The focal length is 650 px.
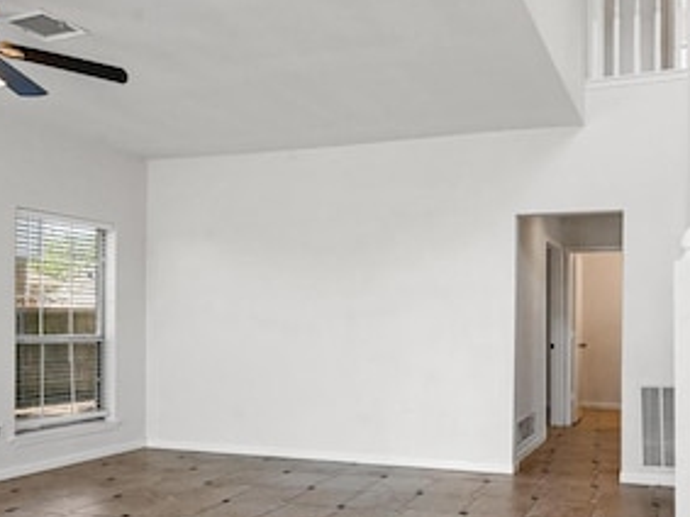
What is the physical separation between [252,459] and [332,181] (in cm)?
252

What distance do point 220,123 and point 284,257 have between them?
1220 millimetres

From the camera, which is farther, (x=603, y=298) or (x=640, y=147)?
(x=603, y=298)

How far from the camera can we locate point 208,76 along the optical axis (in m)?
4.66

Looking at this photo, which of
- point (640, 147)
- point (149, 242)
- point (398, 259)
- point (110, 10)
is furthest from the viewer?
point (149, 242)

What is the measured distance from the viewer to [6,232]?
5.87 meters

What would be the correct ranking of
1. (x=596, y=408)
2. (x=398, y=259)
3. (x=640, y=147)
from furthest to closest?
(x=596, y=408) > (x=398, y=259) > (x=640, y=147)

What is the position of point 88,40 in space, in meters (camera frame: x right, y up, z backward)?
(-1.31, 1.17, -4.24)

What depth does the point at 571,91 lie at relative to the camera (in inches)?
166

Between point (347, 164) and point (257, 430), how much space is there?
8.24ft

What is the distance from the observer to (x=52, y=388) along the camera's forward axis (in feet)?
20.5

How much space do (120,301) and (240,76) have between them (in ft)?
9.59

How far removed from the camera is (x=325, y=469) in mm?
5354

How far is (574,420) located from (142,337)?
469 cm

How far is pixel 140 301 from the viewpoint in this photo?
6.87 m

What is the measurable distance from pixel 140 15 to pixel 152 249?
3392 mm

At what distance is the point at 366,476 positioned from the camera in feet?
16.4

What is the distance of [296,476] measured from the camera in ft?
16.9

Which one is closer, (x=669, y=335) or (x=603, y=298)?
(x=669, y=335)

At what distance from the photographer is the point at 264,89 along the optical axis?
4785mm

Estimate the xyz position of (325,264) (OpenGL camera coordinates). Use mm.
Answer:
(-103, -76, -5904)

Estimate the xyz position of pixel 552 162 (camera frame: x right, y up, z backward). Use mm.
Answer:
(1614, 745, -4888)
